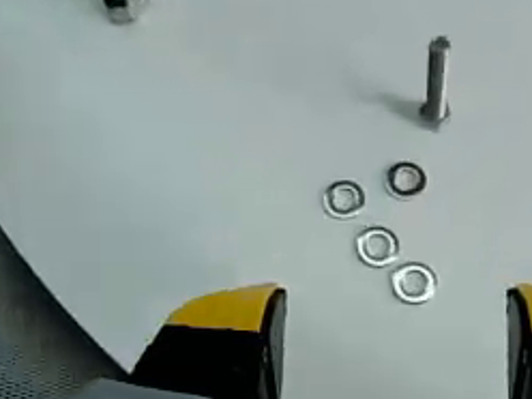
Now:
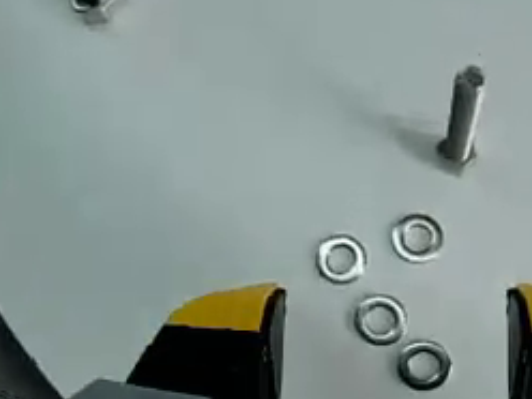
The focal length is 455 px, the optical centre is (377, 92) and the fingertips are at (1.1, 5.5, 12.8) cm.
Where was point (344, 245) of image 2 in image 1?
[345, 188]
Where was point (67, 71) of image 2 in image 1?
[96, 67]
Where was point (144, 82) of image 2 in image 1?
[170, 70]
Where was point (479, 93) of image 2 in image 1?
[446, 55]
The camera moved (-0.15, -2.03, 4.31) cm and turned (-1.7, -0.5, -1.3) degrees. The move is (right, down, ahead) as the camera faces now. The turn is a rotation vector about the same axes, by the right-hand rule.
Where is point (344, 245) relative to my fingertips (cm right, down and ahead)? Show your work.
In image 1: (345, 188)
Lens distortion: small
Corrected for the turn = (345, 188) rotated by (1.7, 0.5, 1.3) degrees = (347, 173)
Parallax in y = 173 - 245 = -72 px
Pixels from centre = 173 - 92 = 81 px
Depth = (focal length · move down - pixels from centre · move ahead) / parallax = (455 · (-2.03) - 81 · 4.31) / (-72) = (-923.65 - 349.11) / (-72) = -1272.76 / (-72) = 17.7 cm
Right of the camera ≈ -1.3 cm
Down from the camera ≈ 6.2 cm
Offset = (right, down, depth) - fingertips = (-1.3, 6.2, 17.7) - (1.1, 5.5, 12.8) = (-2.4, 0.7, 4.9) cm
Would the fingertips close on that exact spot? no
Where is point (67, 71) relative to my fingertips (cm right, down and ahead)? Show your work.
In image 1: (96, 67)
Lens distortion: too large to triangulate
Depth ≈ 22.6 cm
Right of the camera ≈ -18.6 cm
Down from the camera ≈ -1.2 cm
Offset = (right, down, depth) - fingertips = (-18.6, -1.2, 22.6) - (1.1, 5.5, 12.8) = (-19.7, -6.7, 9.8) cm
Would the fingertips close on that exact spot? no
